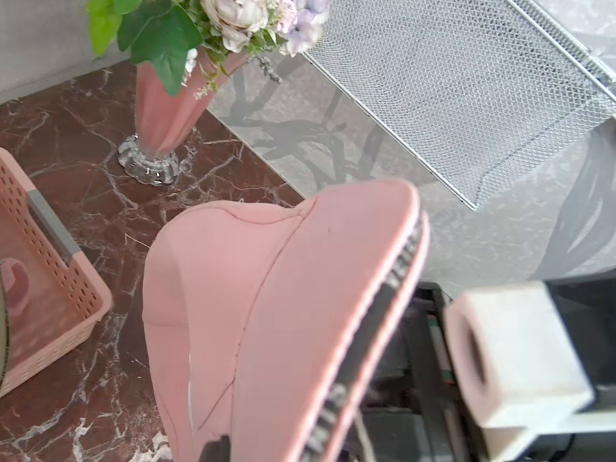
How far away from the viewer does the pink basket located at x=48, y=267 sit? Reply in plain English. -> The distance between the lens and the pink basket located at x=48, y=267 is 35.3 centimeters.
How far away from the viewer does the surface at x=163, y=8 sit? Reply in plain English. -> The distance between the lens and the surface at x=163, y=8 is 30.0 centimeters.
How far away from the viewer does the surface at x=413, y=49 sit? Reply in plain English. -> The distance between the lens and the surface at x=413, y=49 is 59.8 centimeters.
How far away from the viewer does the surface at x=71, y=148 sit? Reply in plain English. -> The distance between the lens and the surface at x=71, y=148 is 47.2 centimeters.
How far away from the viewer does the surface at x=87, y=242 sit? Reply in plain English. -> The distance between the lens and the surface at x=87, y=242 is 41.5 centimeters.
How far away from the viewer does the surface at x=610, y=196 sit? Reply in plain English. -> The distance between the lens and the surface at x=610, y=196 is 61.7 centimeters.
